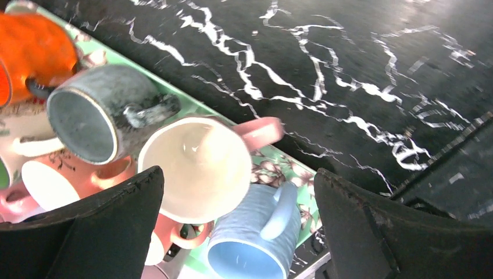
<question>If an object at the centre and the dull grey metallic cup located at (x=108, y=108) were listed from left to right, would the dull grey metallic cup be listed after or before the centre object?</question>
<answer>Before</answer>
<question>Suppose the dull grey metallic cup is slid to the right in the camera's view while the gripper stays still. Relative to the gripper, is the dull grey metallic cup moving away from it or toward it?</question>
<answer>Toward it</answer>
